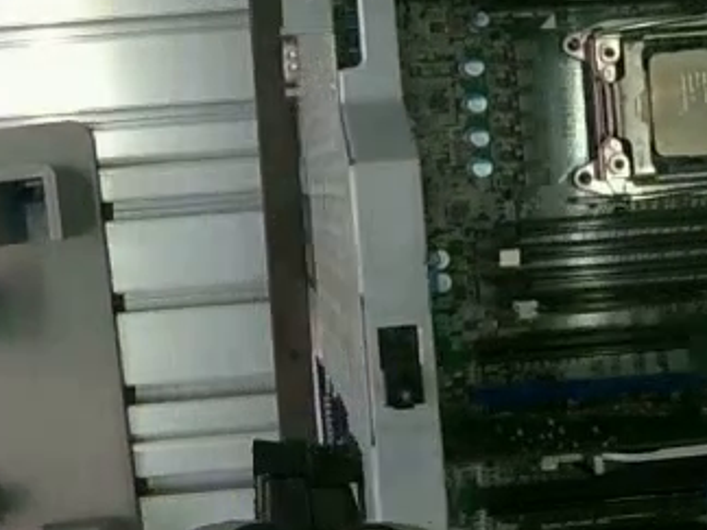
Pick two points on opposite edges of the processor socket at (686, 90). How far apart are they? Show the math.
Physical span ~ 7.2 cm
Opposite edges: (681, 18), (694, 190)
Span in the image = sqrt((694 - 681)**2 + (190 - 18)**2) = 172 px
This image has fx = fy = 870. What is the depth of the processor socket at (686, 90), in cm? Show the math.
Depth = focal length * physical span / span in the image = 870 * 7.2 / 172 = 36.4 cm
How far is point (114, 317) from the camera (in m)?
0.369
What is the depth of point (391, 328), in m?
0.205
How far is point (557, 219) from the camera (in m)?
0.357
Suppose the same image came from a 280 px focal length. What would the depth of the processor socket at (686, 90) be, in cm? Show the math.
Depth = focal length * physical span / span in the image = 280 * 7.2 / 172 = 11.7 cm
